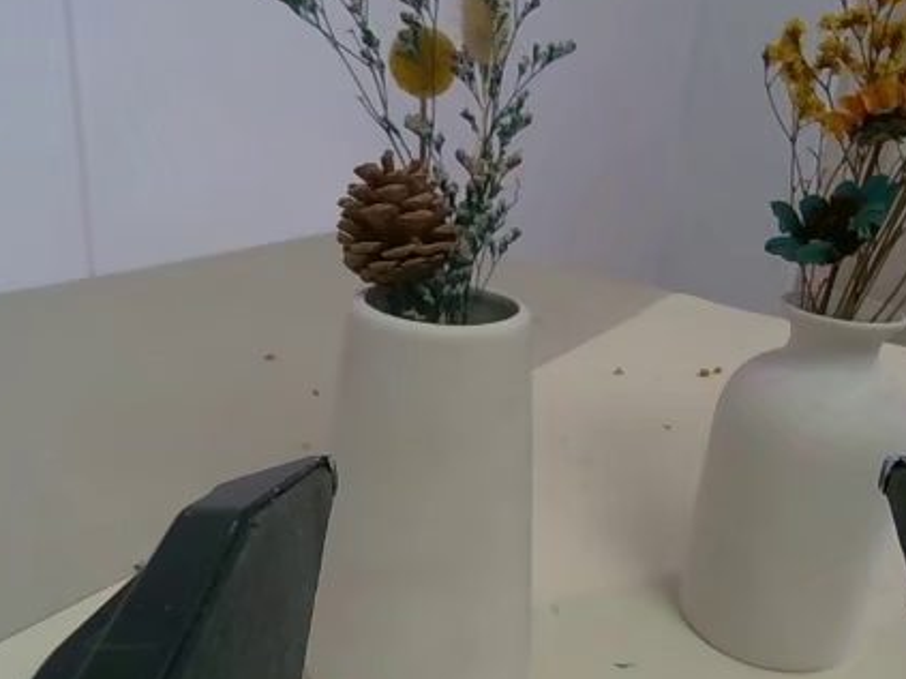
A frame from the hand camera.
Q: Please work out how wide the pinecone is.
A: 3.2 centimetres
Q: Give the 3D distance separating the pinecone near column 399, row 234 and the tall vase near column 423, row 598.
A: 10.8 centimetres
